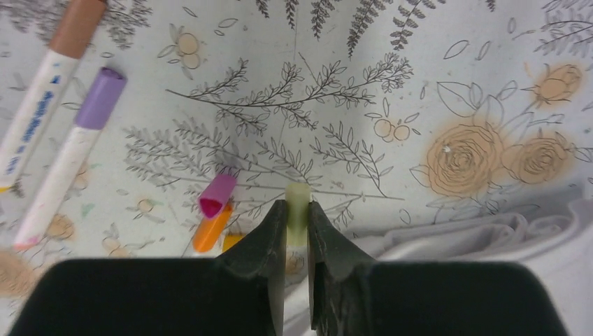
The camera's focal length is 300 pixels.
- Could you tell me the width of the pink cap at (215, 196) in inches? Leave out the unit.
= 0.5
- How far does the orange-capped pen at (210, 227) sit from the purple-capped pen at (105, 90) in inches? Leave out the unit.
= 3.4
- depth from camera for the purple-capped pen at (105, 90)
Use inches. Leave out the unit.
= 5.7
